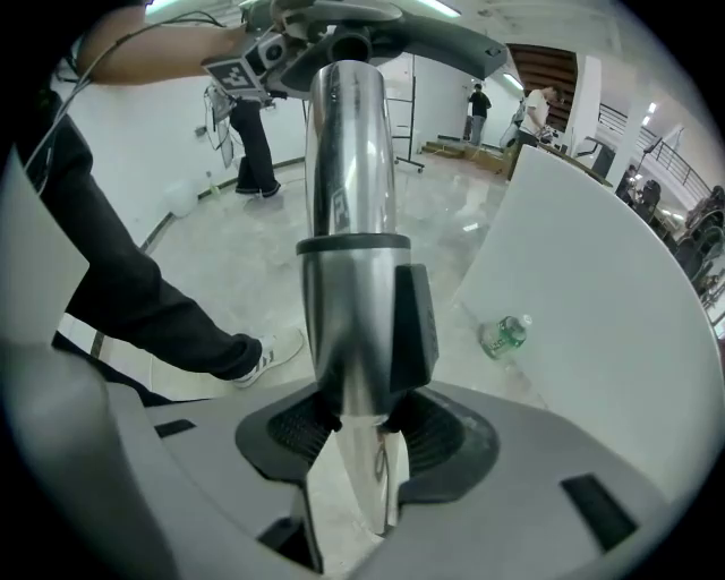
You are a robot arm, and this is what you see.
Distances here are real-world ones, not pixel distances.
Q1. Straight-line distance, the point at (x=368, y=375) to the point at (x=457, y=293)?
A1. 71.0 centimeters

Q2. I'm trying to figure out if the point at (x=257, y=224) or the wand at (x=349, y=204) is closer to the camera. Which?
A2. The wand at (x=349, y=204)

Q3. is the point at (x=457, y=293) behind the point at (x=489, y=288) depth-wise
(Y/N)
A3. Y

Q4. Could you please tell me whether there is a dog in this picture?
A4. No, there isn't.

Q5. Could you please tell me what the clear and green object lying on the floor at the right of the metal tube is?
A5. A plastic bottle

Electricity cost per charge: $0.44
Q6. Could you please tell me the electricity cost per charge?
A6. $0.44

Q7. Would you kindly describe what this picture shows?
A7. A fisheye view of a bright indoor space shows a gripper around a shiny metal tube, with several people and a pale, glossy floor in the background.

